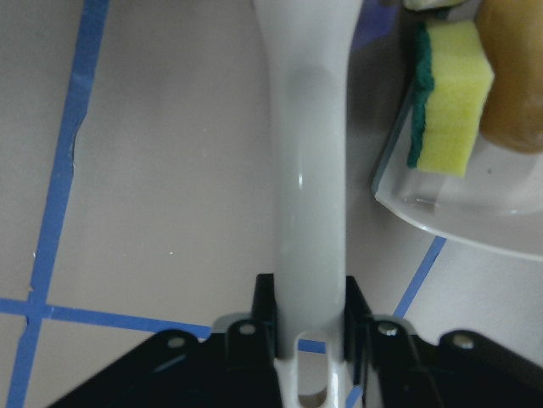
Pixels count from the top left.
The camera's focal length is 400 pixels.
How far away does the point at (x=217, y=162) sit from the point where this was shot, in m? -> That's 0.218 m.
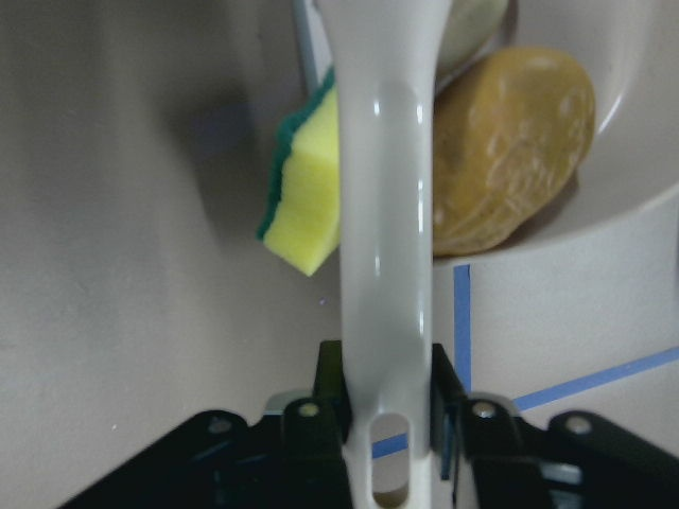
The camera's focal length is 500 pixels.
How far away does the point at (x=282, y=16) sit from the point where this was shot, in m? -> That's 0.199 m.
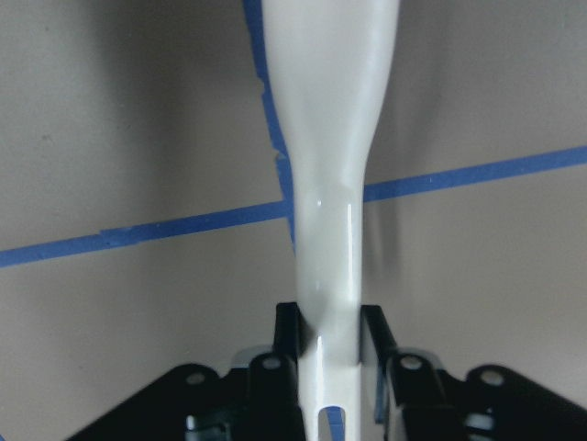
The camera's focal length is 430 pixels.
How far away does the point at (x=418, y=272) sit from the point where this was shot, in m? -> That's 0.249 m.
